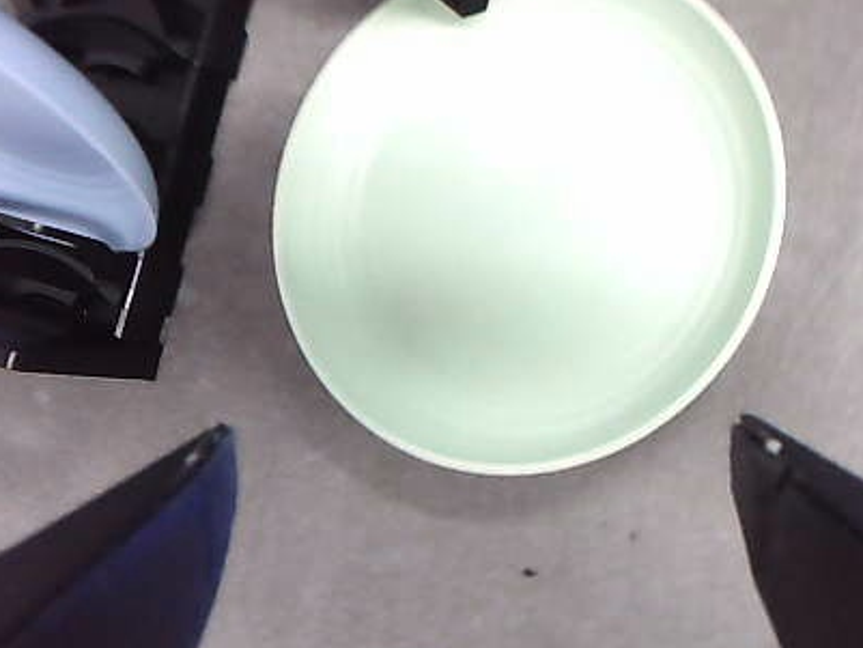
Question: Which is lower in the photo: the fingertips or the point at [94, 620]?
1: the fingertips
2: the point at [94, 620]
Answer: 2

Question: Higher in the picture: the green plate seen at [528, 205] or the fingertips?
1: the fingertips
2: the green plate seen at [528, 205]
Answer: 2

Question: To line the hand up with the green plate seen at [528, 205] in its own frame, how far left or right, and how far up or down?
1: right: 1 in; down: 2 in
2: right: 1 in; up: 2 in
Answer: 1

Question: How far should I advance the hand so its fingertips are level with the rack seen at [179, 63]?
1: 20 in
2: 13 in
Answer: 2

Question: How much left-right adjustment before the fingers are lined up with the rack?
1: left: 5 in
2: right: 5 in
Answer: 1

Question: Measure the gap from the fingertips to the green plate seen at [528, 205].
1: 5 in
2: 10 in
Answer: 2

